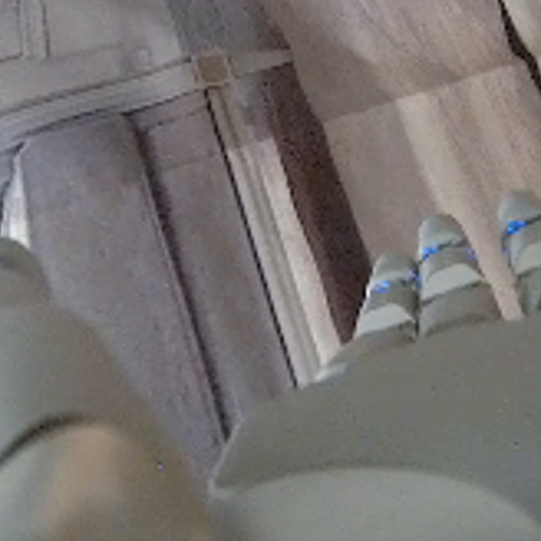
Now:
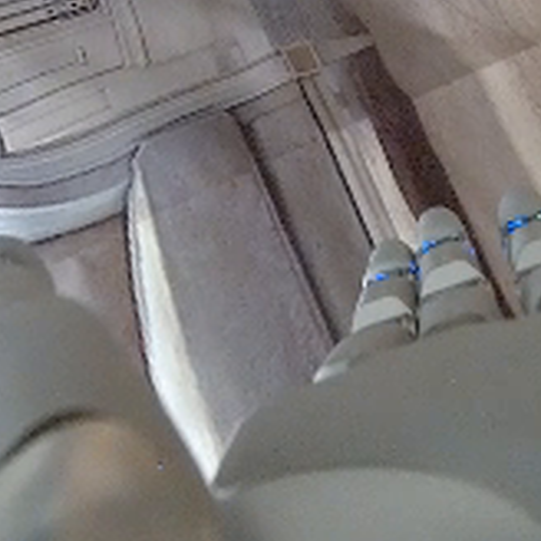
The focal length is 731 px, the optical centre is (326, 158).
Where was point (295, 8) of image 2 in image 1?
[215, 15]
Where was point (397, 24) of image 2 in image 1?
[320, 43]
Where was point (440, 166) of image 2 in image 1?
[343, 194]
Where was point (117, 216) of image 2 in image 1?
out of view
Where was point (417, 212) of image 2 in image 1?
[312, 243]
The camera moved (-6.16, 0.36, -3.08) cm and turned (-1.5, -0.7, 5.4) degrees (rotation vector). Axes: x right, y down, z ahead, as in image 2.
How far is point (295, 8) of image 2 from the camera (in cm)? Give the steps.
In image 1: (215, 15)
Lens distortion: small, but non-square pixels can throw off triangulation
Depth ≈ 57.2 cm
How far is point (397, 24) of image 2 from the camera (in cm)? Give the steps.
In image 1: (320, 43)
Lens distortion: small, but non-square pixels can throw off triangulation
Depth ≈ 57.0 cm
